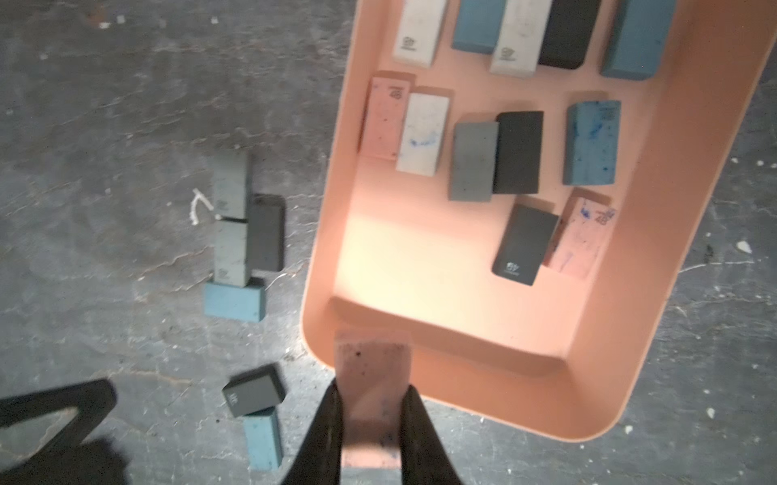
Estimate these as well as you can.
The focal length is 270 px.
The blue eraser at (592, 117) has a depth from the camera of 0.160 meters.
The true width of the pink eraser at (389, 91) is 0.025 meters.
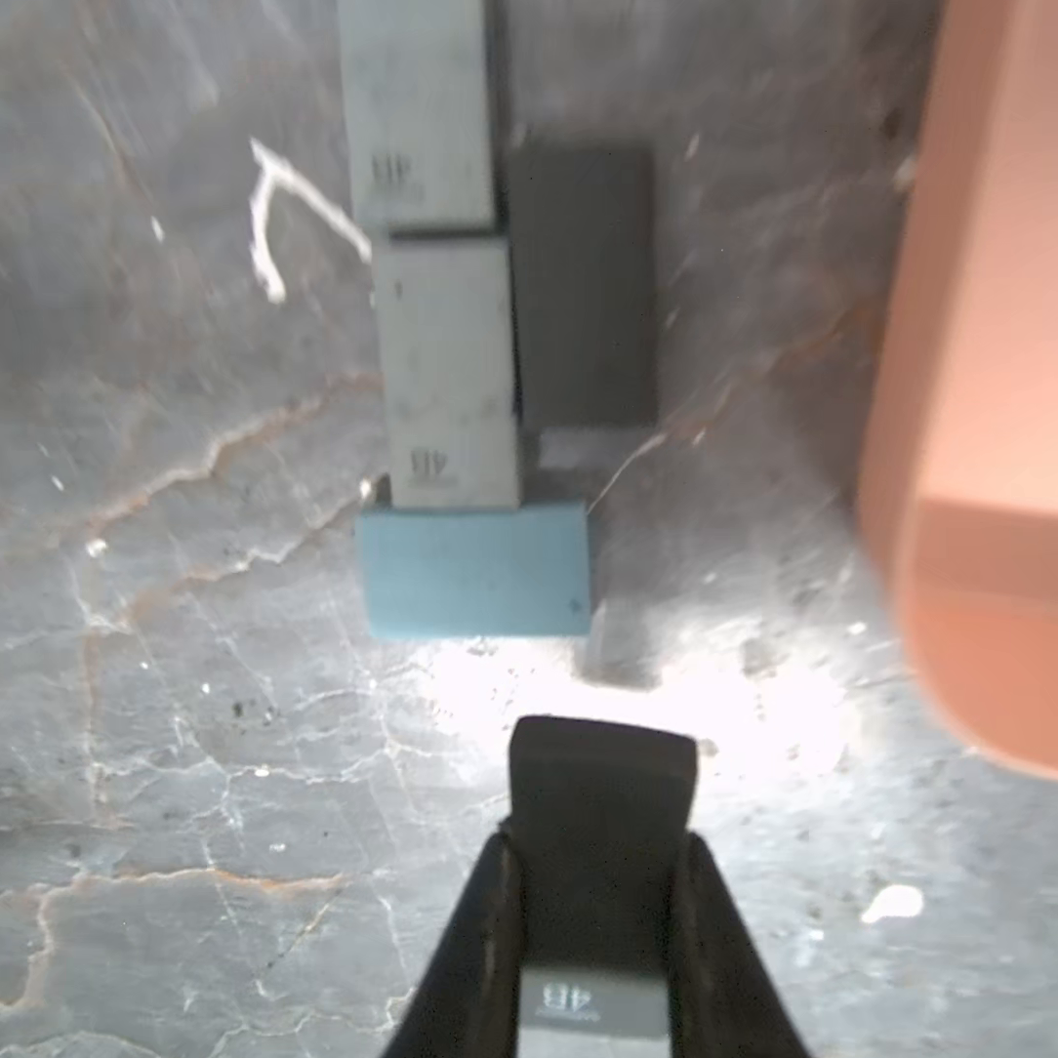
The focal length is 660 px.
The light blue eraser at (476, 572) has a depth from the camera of 0.126 meters.
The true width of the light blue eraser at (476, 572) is 0.023 meters.
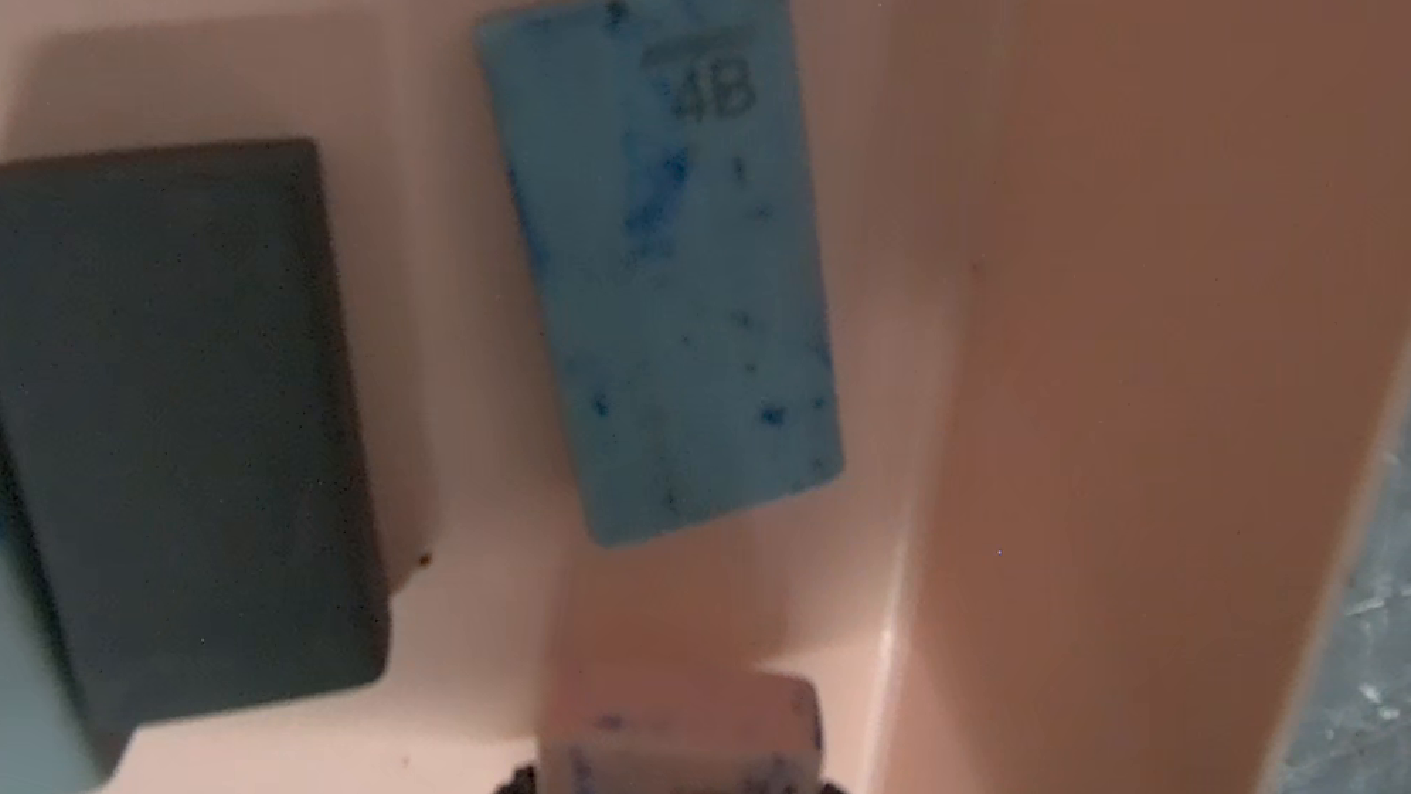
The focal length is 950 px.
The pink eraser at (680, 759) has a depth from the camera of 0.083 meters.
